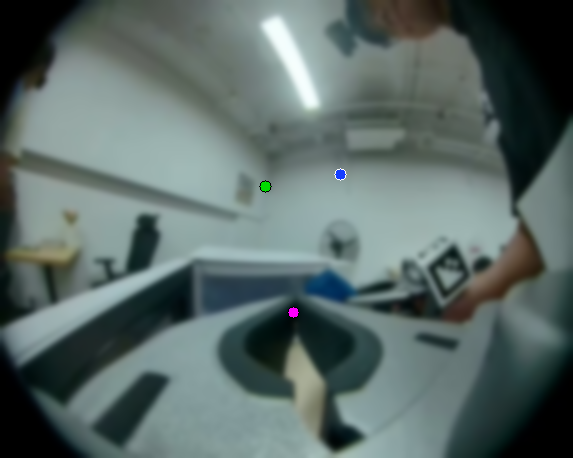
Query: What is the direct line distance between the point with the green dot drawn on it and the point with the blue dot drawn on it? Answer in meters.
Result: 1.66
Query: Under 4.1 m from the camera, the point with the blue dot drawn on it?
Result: Yes.
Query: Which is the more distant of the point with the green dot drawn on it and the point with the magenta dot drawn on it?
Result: point with the green dot drawn on it
